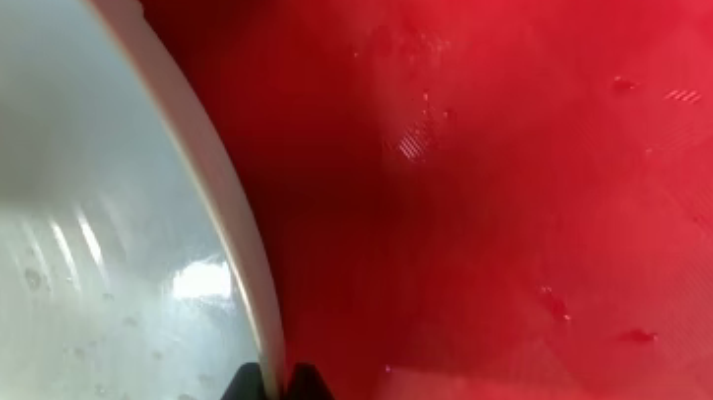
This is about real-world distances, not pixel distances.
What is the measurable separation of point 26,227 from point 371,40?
7.3cm

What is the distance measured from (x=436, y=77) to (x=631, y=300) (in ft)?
0.126

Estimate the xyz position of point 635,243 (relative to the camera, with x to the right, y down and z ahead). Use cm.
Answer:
(3.4, 0.5, 8.5)

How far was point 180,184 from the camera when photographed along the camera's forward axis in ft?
0.314

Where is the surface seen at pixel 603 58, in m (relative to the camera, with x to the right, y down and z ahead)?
(0.028, -0.017, 0.077)

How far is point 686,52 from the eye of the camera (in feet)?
0.244

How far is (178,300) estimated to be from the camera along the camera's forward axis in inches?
4.18

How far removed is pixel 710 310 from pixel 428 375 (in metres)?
0.039

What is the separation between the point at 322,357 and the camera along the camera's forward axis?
0.352 ft

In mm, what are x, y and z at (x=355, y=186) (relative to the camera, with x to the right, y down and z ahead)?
(0, -2, 93)

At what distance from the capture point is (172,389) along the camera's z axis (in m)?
0.116

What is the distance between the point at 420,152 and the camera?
88mm

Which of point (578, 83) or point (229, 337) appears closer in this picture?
point (578, 83)

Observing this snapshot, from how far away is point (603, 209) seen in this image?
84 mm

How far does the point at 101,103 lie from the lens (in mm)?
95

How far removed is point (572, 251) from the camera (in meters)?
0.088

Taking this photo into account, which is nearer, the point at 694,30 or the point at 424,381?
the point at 694,30

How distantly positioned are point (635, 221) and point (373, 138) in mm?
34

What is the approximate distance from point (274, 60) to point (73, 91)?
0.034 meters

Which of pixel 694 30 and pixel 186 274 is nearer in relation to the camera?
pixel 694 30

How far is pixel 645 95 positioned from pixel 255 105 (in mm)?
50
